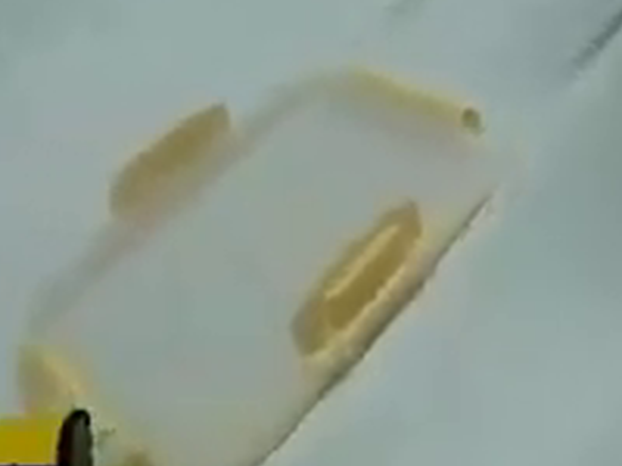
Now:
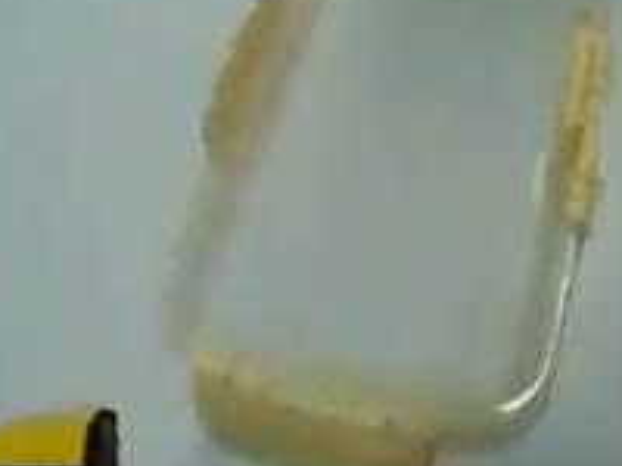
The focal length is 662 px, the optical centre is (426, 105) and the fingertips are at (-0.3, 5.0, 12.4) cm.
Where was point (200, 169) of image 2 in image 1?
[106, 218]
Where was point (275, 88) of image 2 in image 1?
[192, 186]
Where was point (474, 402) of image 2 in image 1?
out of view
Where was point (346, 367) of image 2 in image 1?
[133, 412]
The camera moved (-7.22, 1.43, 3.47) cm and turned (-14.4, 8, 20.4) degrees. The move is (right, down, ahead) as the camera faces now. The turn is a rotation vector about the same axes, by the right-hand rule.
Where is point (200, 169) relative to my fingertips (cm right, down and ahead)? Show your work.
Same point in image 1: (106, 218)
Lens distortion: too large to triangulate
Depth by eye: about 20.8 cm
Right of the camera: about -7.4 cm
Down from the camera: about 2.1 cm
From the fingertips = (right, down, depth) - fingertips = (-7.4, 2.1, 20.8) - (-0.3, 5.0, 12.4) = (-7.1, -2.9, 8.4) cm
Is that point where the fingertips would close? no
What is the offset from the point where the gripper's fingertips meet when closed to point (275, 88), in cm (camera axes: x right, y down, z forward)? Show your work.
Same point in image 1: (192, 186)
Lens distortion: small
With the camera's turn undone = (192, 186) rotated by (14.4, -8, -20.4) degrees = (104, 119)
Disparity in x = 104 - 275 = -171 px
Pixels from centre = 104 - 426 = -322 px
Depth = (focal length * move right - pixels from centre * move ahead) / disparity = (662 * (-7.22) - (-322) * 3.47) / (-171) = (-4779.64 - (-1117.34)) / (-171) = -3662.3 / (-171) = 21.4 cm
Right of the camera = (x - centre x) * depth / focal length = (275 - 426) * 21.4 / 662 = -4.9 cm
Down from the camera = (y - centre y) * depth / focal length = (88 - 105) * 21.4 / 662 = -0.5 cm
From the fingertips = (right, down, depth) - fingertips = (-4.9, -0.5, 21.4) - (-0.3, 5.0, 12.4) = (-4.6, -5.5, 9.0) cm
Is that point where the fingertips would close? no
